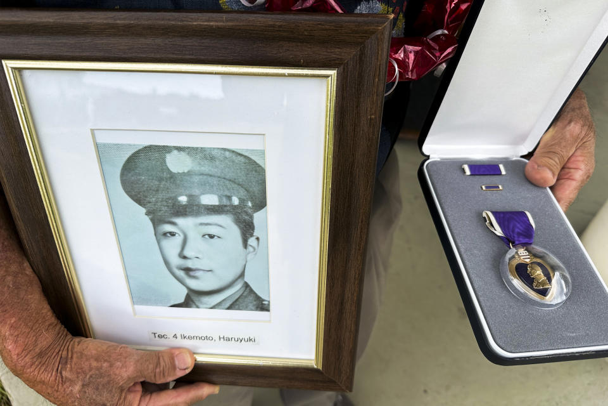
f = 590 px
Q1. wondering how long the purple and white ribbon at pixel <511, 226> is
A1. About 3.9 cm.

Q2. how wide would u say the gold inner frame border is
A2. Looks like 22.7 cm.

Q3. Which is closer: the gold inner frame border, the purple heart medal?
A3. The gold inner frame border is closer.

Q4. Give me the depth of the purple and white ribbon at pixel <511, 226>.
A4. The purple and white ribbon at pixel <511, 226> sits about 41.1 cm away.

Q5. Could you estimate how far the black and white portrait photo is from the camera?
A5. 37.2 cm.

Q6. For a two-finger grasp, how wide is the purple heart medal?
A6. 3.5 cm wide.

